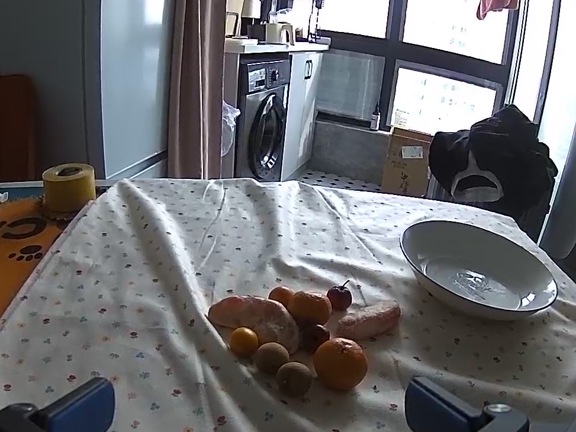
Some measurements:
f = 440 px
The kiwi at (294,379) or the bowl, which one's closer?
The kiwi
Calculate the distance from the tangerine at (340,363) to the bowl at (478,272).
0.291 m
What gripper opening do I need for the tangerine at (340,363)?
0.040 m
